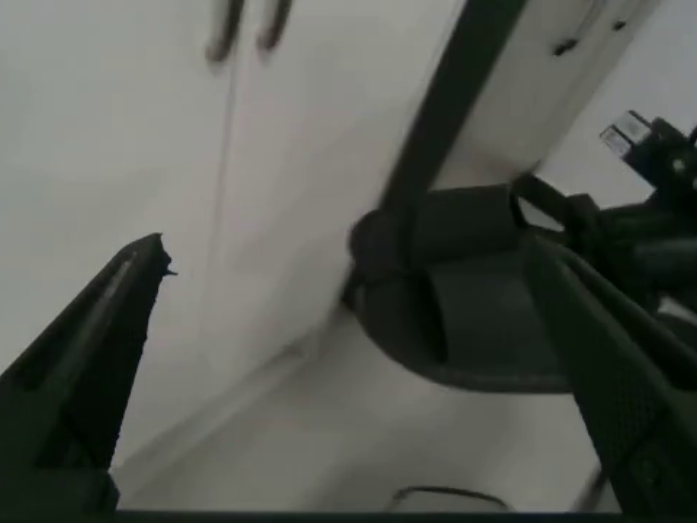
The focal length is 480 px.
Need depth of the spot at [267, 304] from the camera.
Looking through the camera, the spot at [267, 304] is about 39.8 cm away.
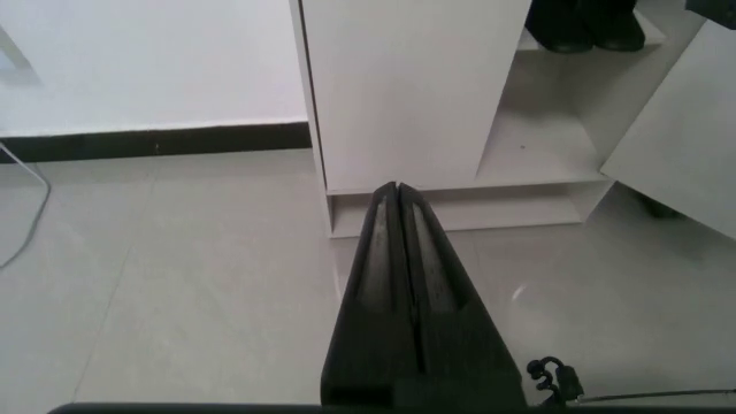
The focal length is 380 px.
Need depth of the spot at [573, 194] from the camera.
Looking through the camera, the spot at [573, 194] is about 66.8 cm away.
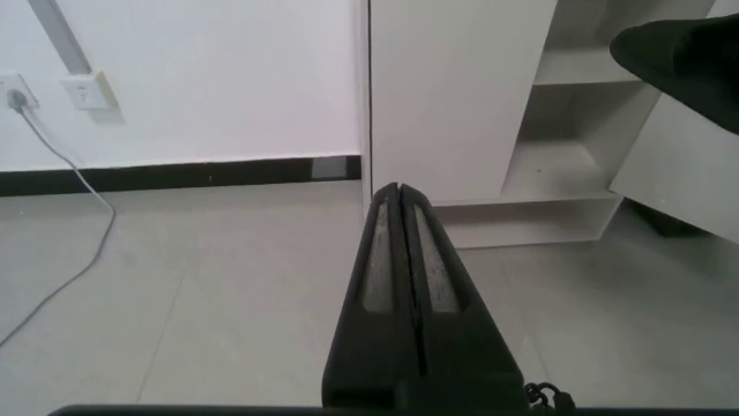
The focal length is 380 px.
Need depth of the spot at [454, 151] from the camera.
Looking through the camera, the spot at [454, 151] is about 57.6 cm away.
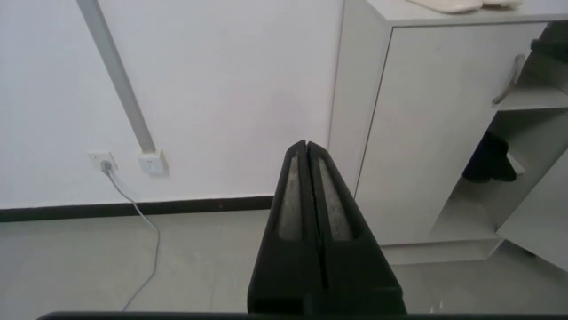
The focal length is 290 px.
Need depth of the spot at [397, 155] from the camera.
Looking through the camera, the spot at [397, 155] is about 55.9 cm away.
